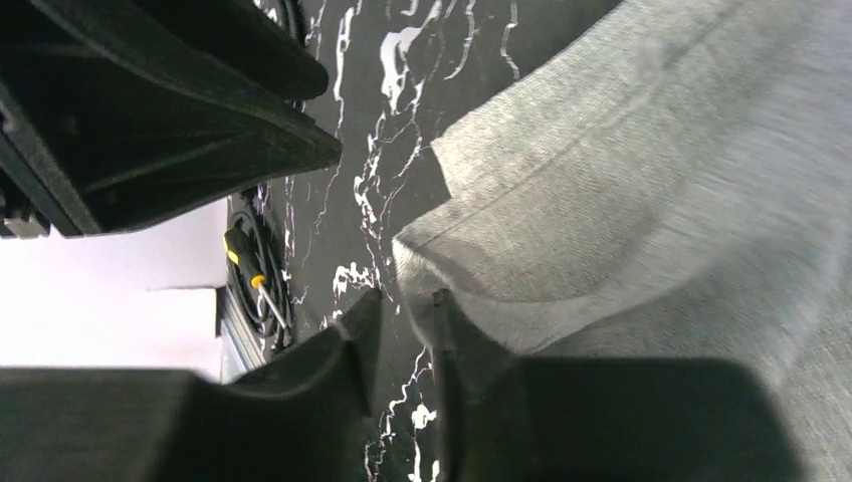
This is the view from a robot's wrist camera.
Say whether the arm needs to shift left or right to align with the grey cloth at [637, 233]. Format: JSON
Answer: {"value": "right"}
